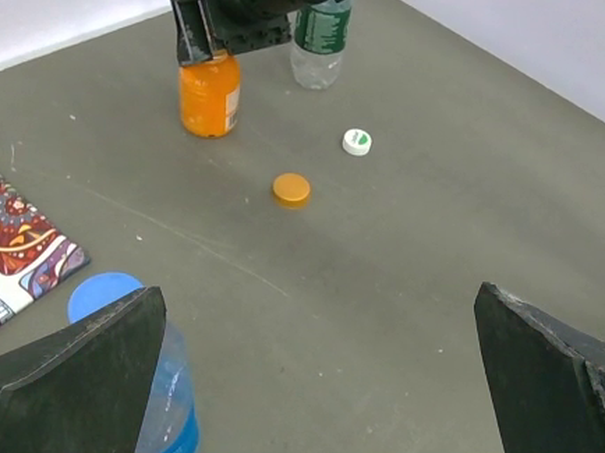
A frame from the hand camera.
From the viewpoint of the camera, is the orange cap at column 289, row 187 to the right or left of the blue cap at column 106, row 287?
Right

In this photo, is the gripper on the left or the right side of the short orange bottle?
Right

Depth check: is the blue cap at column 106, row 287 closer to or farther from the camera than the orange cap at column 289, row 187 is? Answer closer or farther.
Closer

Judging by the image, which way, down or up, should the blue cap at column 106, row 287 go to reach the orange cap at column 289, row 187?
Up

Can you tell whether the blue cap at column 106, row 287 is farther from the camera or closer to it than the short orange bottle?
Closer

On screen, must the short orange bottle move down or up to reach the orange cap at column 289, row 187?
Down

